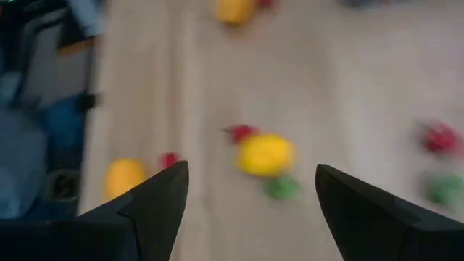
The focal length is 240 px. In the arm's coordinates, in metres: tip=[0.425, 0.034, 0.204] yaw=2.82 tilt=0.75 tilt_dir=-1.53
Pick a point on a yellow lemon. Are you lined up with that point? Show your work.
Yellow lemon: pixel (266, 152)
Spot straight below the gripper: (291, 196)
Error right in the picture ≈ -0.023 m
Error up in the picture ≈ 0.047 m
Picture right, in the arm's axes = (cos(yaw), sin(yaw)) = (cos(2.82), sin(2.82)) = (-0.949, 0.316)
Picture up, in the arm's axes = (-sin(yaw), cos(yaw)) = (-0.316, -0.949)
Move = error right × picture right + error up × picture up = -0.023 × (-0.949, 0.316) + 0.047 × (-0.316, -0.949) = (0.007, -0.052) m
Target = tip + move = (0.425, 0.034) + (0.007, -0.052) = (0.432, -0.018) m
Length of the move = √(0.007² + (-0.052)²) = 0.052 m
Lined up (within 0.02 m)? 0.052 ≥ 0.02, so no
